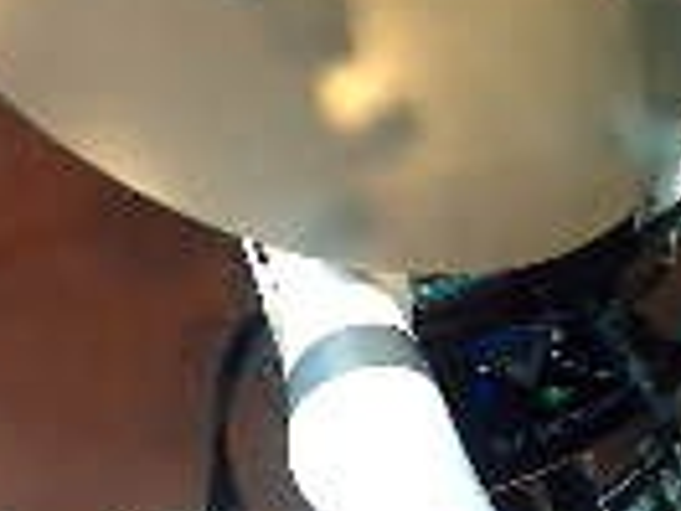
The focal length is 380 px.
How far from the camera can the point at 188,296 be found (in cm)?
116.5

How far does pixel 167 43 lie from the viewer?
20.1 cm

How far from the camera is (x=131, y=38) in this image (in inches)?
7.62

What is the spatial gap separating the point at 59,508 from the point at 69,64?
249.2 centimetres

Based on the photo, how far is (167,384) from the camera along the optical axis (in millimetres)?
1302

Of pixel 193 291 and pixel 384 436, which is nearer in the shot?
pixel 384 436

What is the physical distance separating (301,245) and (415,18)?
16.5cm

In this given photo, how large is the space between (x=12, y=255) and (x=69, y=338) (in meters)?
0.376

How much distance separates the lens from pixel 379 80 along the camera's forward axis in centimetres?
24.6

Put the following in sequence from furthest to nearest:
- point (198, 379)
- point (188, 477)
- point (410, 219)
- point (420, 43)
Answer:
point (188, 477) → point (198, 379) → point (410, 219) → point (420, 43)

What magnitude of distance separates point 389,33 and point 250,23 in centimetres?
8.7

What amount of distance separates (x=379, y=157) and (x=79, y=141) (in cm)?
20.2

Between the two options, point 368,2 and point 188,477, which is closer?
point 368,2

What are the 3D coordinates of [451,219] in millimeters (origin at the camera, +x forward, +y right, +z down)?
(299, 80, -23)

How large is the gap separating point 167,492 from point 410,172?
1932 mm

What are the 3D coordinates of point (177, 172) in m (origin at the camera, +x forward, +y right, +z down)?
(0.238, -0.103, -0.055)

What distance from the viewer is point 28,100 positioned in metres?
0.186

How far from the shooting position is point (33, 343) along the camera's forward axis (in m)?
1.112

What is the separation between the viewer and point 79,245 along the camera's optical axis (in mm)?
1001

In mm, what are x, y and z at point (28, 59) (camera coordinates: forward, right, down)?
(175, -190, -134)

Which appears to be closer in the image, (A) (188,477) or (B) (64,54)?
(B) (64,54)

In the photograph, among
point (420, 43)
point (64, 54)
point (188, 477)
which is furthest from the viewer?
point (188, 477)

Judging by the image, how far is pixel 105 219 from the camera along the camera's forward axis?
0.990 m
